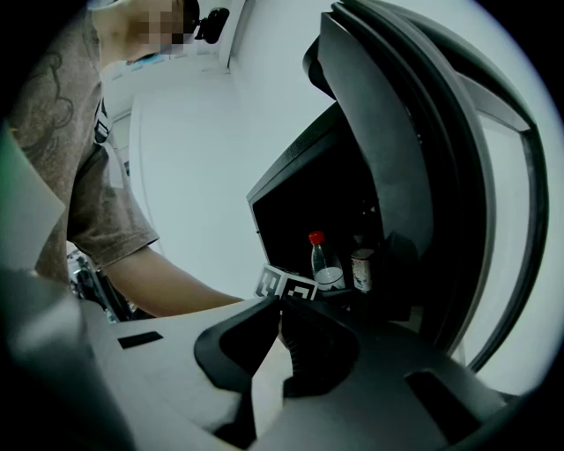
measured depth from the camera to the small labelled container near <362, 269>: 33 centimetres
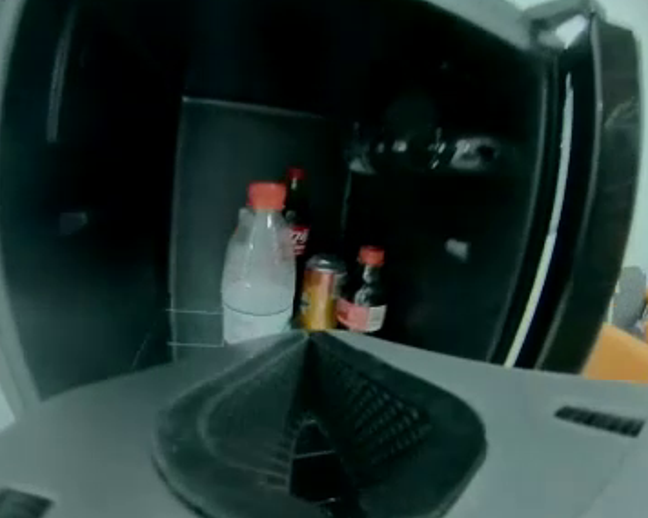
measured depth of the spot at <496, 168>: 19 centimetres
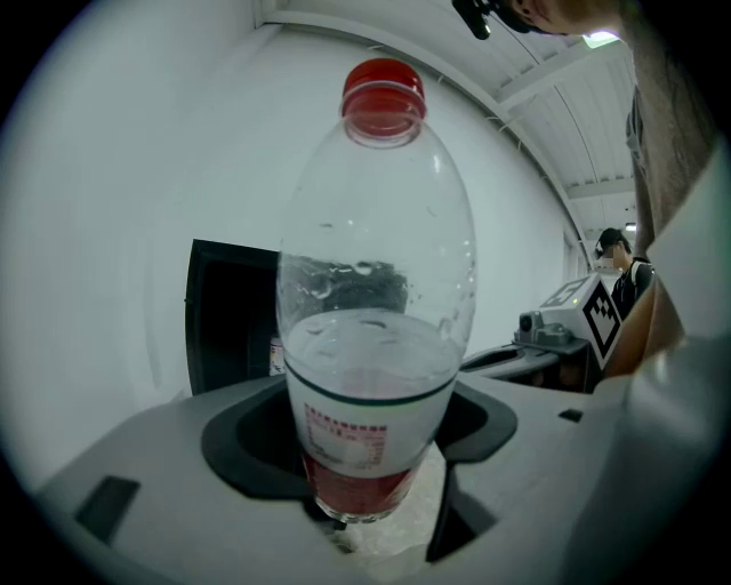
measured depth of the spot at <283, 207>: 64 centimetres
